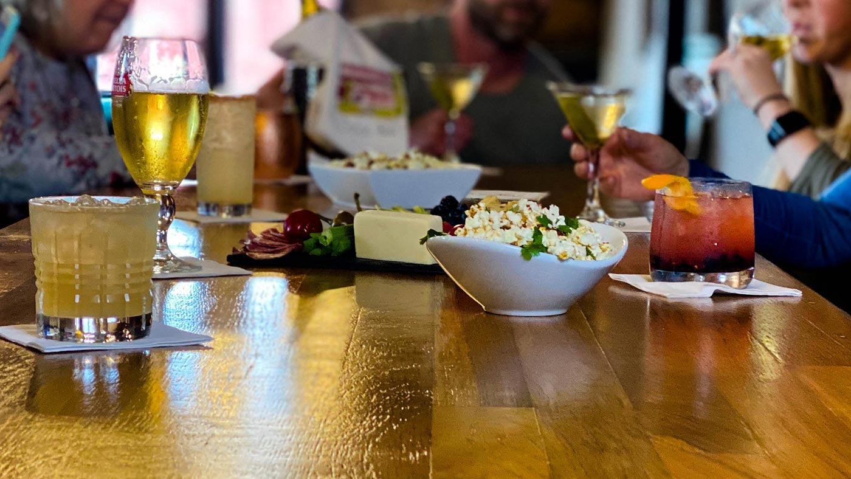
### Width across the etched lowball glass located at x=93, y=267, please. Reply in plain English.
For the etched lowball glass located at x=93, y=267, the width is 7.8 cm.

